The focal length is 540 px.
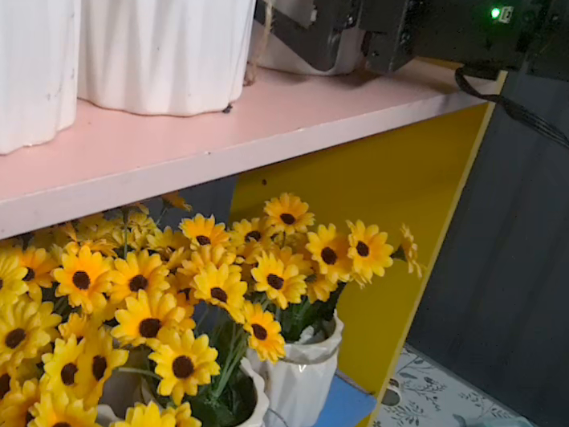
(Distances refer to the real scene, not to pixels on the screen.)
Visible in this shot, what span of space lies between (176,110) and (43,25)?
0.246 ft

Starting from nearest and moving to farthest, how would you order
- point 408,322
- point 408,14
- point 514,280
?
point 408,14 < point 408,322 < point 514,280

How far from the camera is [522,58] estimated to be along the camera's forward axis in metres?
0.30

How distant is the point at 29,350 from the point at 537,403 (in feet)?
2.47

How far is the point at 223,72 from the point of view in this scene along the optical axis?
0.23m

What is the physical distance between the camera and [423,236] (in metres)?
0.46

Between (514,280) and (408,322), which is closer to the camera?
(408,322)

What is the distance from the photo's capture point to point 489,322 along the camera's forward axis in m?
0.84

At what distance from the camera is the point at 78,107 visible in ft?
0.70

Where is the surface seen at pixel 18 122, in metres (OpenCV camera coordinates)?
(-0.087, -0.028, 0.161)

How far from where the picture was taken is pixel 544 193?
0.77 metres

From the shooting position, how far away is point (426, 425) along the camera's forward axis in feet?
2.36

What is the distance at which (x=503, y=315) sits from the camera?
830mm

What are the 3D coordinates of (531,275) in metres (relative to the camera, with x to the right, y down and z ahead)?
(0.295, 0.073, 0.799)

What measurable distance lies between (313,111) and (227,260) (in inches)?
4.22

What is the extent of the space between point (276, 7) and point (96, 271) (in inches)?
6.68

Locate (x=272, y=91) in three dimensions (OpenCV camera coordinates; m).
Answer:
(-0.009, -0.059, 0.288)

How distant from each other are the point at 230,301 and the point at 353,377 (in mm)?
239

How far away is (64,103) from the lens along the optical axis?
0.597 feet

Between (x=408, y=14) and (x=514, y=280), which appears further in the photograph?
(x=514, y=280)

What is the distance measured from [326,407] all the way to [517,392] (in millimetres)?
452

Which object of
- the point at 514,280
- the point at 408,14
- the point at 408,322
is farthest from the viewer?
the point at 514,280
